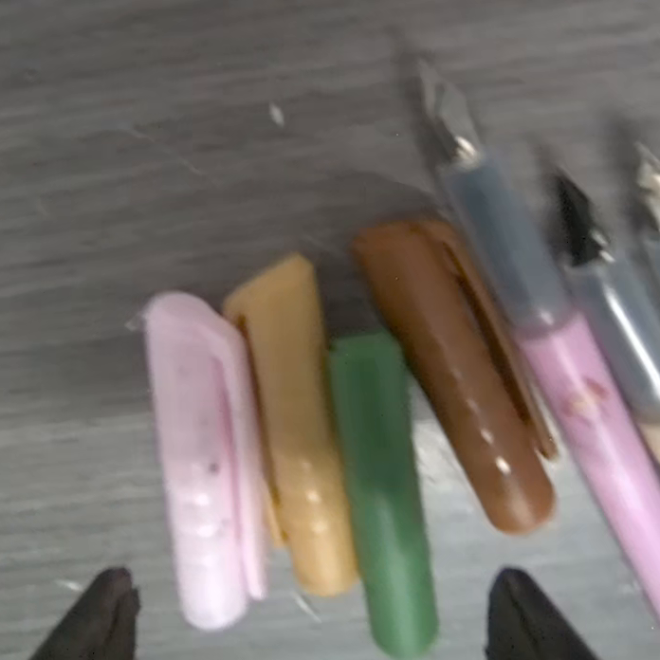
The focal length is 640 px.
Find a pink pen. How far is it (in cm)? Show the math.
Pixel: (552, 330)
Opposite edges: (538, 384), (600, 354)
Span in pixels = √((600 - 538)² + (384 - 354)²) = 69 px
Physical span ≈ 1.1 cm
Distance from the camera = focal length × physical span / span in pixels = 640 × 1.1 / 69 = 10.2 cm
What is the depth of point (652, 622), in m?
0.133
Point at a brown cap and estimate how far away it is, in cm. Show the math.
Pixel: (438, 310)
Opposite edges: (392, 222), (547, 518)
Span in pixels = √((547 - 392)² + (518 - 222)²) = 334 px
Physical span ≈ 5.7 cm
Distance from the camera = focal length × physical span / span in pixels = 640 × 5.7 / 334 = 10.9 cm
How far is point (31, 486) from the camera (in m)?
0.124
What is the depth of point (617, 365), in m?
0.109
